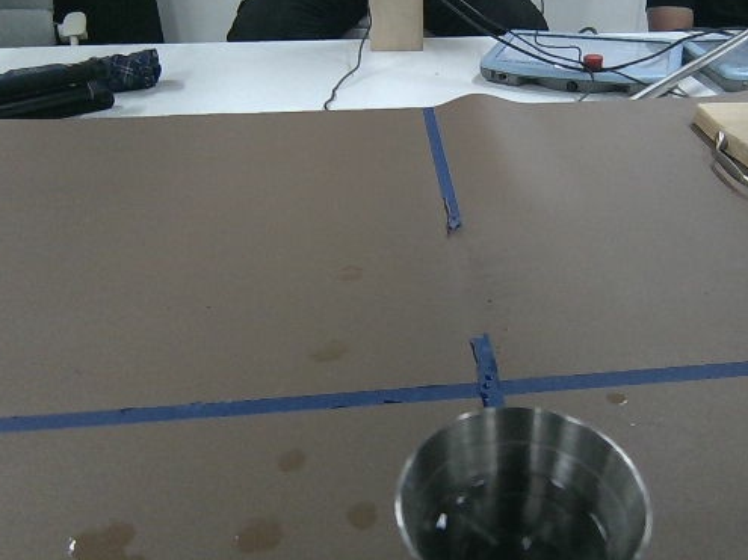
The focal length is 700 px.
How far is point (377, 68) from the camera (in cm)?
114.1
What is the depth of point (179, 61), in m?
1.184
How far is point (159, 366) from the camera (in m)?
0.344
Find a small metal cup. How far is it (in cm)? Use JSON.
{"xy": [520, 520], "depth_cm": 16.2}
